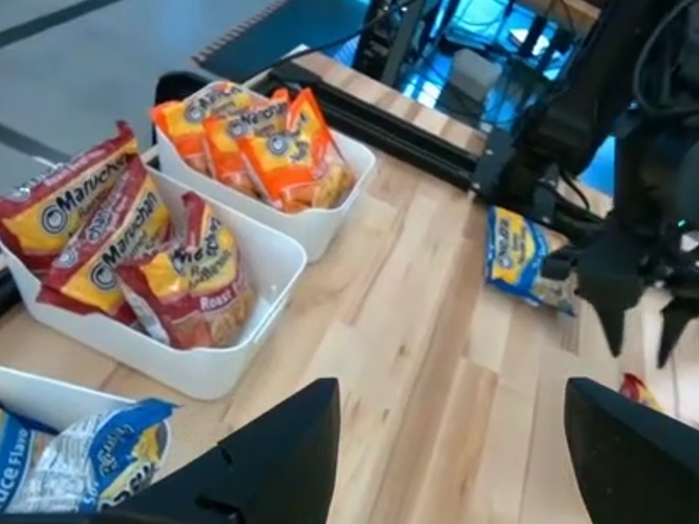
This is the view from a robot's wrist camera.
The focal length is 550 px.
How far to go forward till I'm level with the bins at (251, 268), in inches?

15.1 in.

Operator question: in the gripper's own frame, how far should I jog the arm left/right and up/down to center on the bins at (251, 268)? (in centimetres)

Left 14.8 cm; down 8.1 cm.

